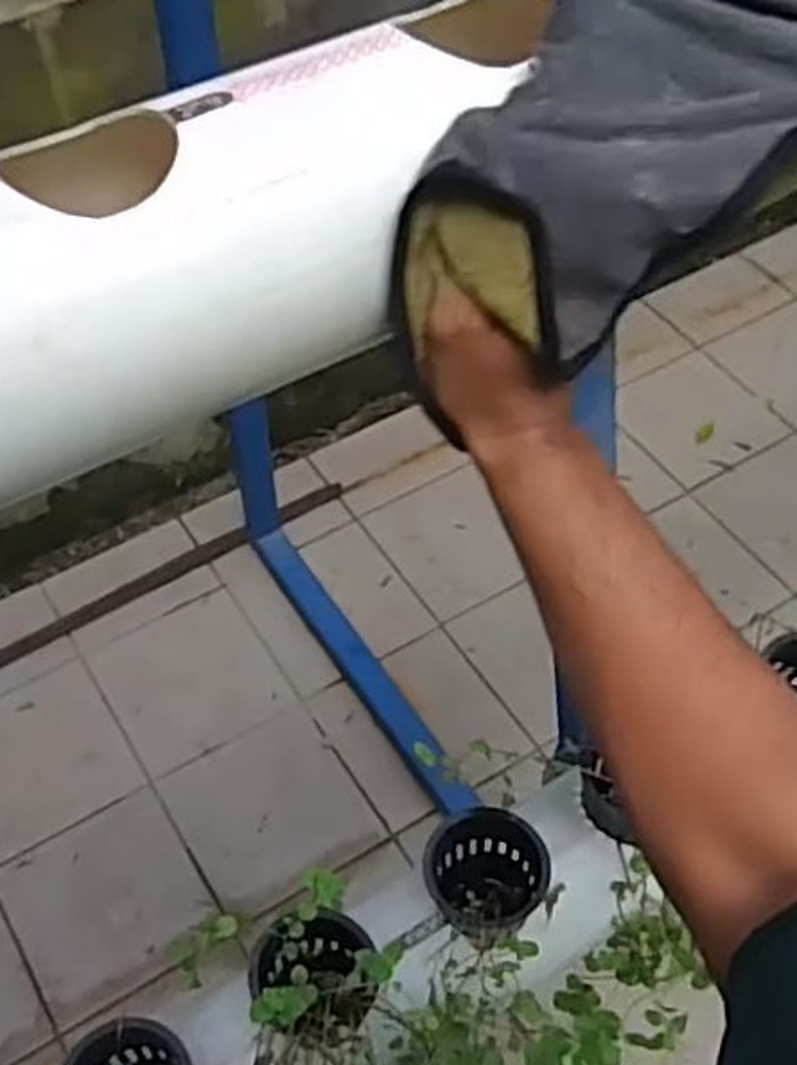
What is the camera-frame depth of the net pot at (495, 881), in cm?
66.2
